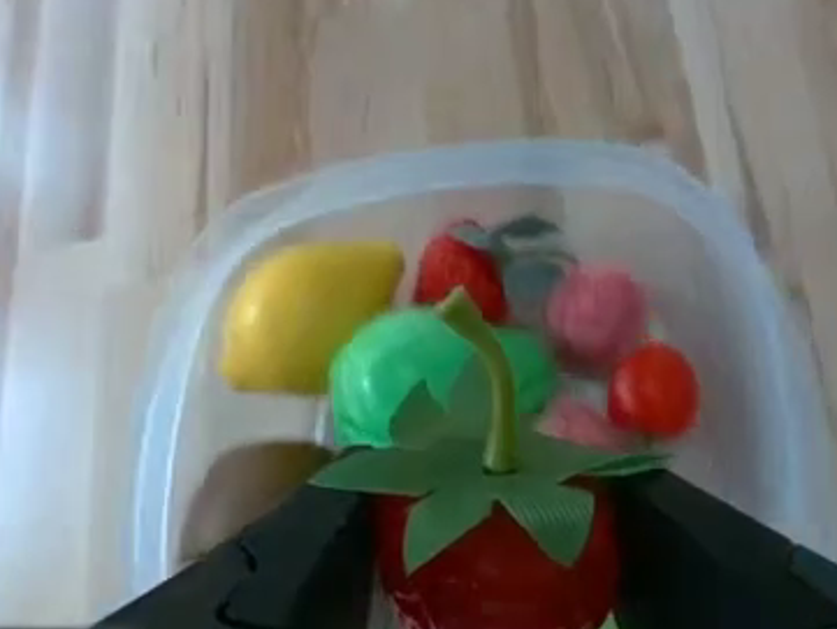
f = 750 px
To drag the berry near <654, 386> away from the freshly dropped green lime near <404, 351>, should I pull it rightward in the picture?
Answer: yes
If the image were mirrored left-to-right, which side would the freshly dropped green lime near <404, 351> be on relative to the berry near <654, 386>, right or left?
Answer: right
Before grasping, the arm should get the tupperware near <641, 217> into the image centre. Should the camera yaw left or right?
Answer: right
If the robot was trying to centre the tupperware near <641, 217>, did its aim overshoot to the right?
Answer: no
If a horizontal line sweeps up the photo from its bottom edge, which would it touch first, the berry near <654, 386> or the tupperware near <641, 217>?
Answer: the berry
